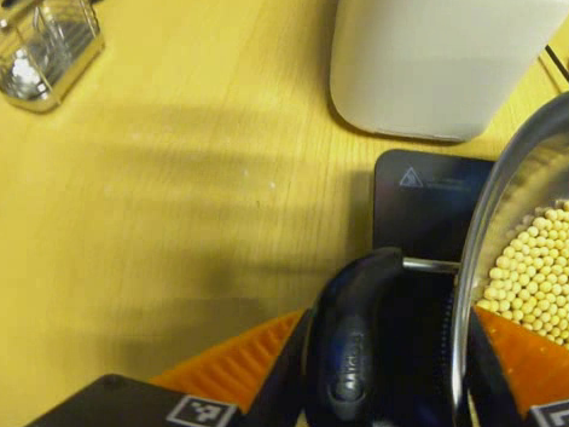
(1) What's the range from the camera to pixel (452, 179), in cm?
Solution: 20.4 cm
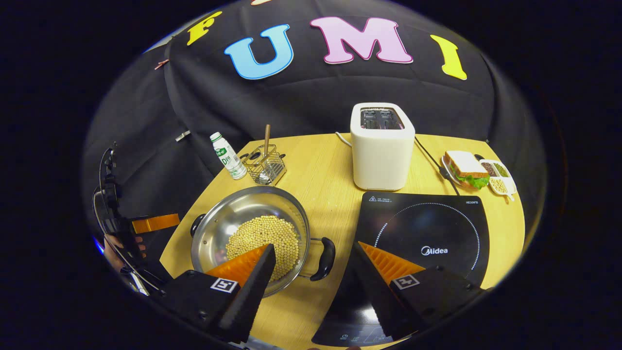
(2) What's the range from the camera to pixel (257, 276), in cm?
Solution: 8.5 cm
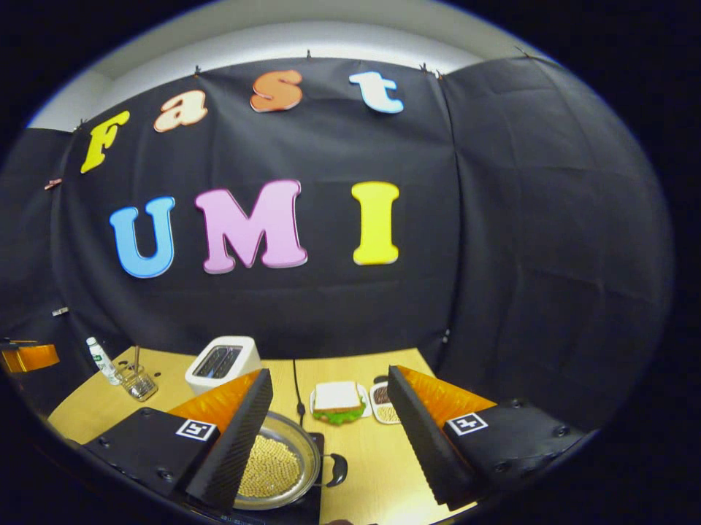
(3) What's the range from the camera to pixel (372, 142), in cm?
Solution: 74.3 cm
